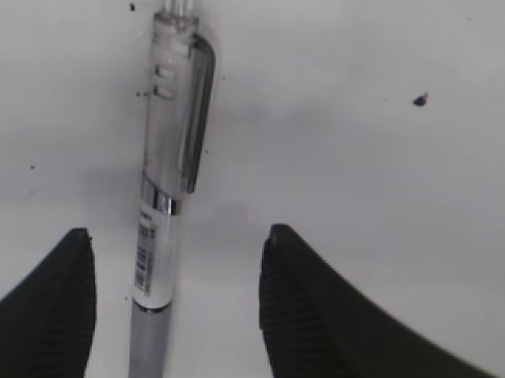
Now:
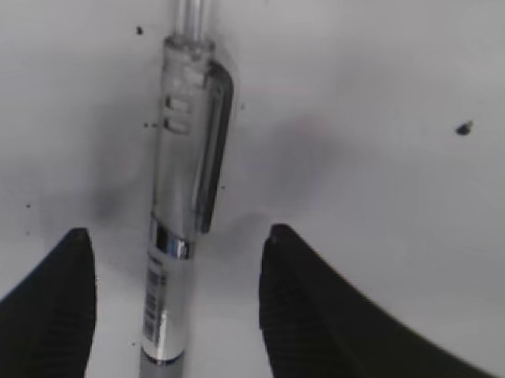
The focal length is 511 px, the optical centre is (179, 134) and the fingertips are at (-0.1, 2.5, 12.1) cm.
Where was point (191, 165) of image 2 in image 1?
[177, 128]
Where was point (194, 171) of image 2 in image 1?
[180, 135]
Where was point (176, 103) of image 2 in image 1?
[164, 72]
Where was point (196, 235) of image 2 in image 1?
[182, 194]
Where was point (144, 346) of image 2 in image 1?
[135, 296]
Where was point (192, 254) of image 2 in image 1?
[179, 211]
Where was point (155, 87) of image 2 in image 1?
[146, 59]
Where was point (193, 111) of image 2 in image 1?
[179, 80]
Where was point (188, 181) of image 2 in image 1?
[174, 144]
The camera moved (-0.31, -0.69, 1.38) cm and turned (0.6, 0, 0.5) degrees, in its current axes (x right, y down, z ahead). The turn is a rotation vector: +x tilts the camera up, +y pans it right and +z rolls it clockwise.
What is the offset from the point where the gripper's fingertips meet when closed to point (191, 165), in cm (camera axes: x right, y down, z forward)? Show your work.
Match in image 1: (177, 128)
Lens distortion: small
Corrected for the turn = (177, 128) rotated by (-0.6, 0, -0.5) degrees = (177, 133)
Parallax in y = 133 - 165 = -32 px
Pixels from centre = 133 - 134 = -1 px
Depth = (focal length · move down - pixels from centre · move ahead) / parallax = (511 · (-0.69) - (-1) · 1.38) / (-32) = (-352.59 - (-1.38)) / (-32) = -351.21 / (-32) = 11.0 cm
Right of the camera = (x - centre x) · depth / focal length = (191 - 179) · 11.0 / 511 = 0.3 cm
Down from the camera = (y - centre y) · depth / focal length = (165 - 134) · 11.0 / 511 = 0.7 cm
Offset = (right, down, depth) - fingertips = (0.3, 0.7, 11.0) - (-0.1, 2.5, 12.1) = (0.4, -1.8, -1.1) cm
Would closing now pinch that exact spot? no
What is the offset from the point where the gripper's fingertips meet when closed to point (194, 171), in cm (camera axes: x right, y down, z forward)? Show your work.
Match in image 1: (180, 135)
Lens distortion: small
Corrected for the turn = (180, 135) rotated by (-0.6, 0, -0.5) degrees = (180, 140)
Parallax in y = 140 - 171 = -31 px
Pixels from centre = 140 - 134 = 6 px
Depth = (focal length · move down - pixels from centre · move ahead) / parallax = (511 · (-0.69) - 6 · 1.38) / (-31) = (-352.59 - 8.28) / (-31) = -360.87 / (-31) = 11.6 cm
Right of the camera = (x - centre x) · depth / focal length = (194 - 179) · 11.6 / 511 = 0.3 cm
Down from the camera = (y - centre y) · depth / focal length = (171 - 134) · 11.6 / 511 = 0.8 cm
Offset = (right, down, depth) - fingertips = (0.3, 0.8, 11.6) - (-0.1, 2.5, 12.1) = (0.4, -1.7, -0.5) cm
Would closing now pinch that exact spot? maybe
